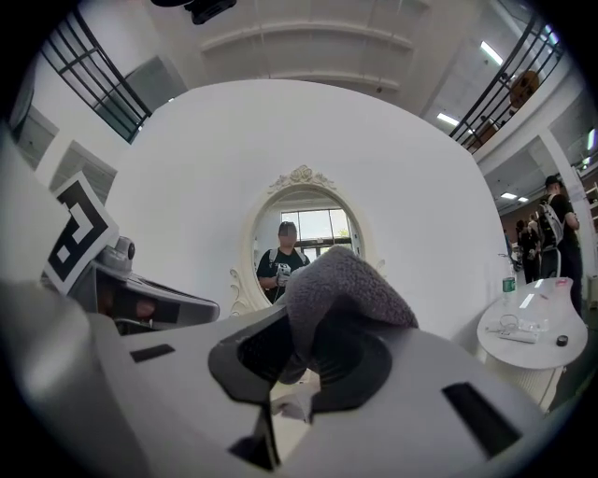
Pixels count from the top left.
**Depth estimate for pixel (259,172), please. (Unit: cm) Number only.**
63.3

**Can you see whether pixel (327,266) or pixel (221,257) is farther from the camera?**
pixel (221,257)

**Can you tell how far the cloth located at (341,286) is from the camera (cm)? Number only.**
8.0

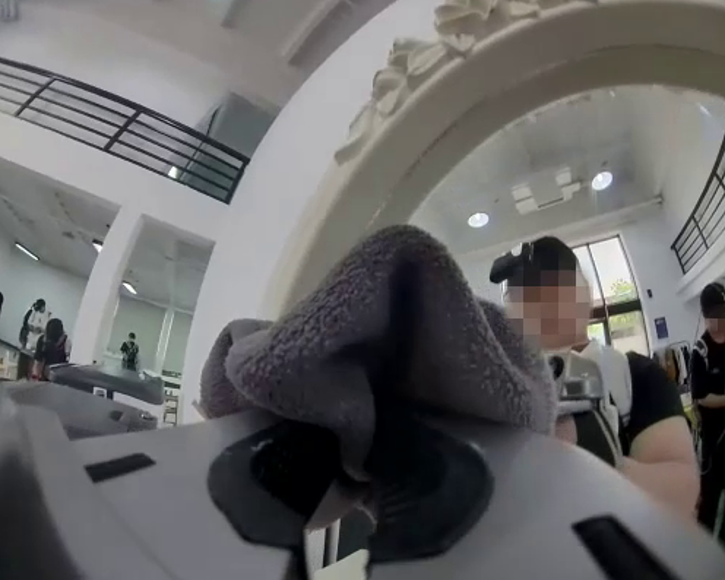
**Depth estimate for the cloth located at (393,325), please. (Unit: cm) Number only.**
8.8

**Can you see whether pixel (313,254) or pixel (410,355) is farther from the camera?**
pixel (313,254)

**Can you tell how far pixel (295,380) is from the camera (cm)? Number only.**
7.1

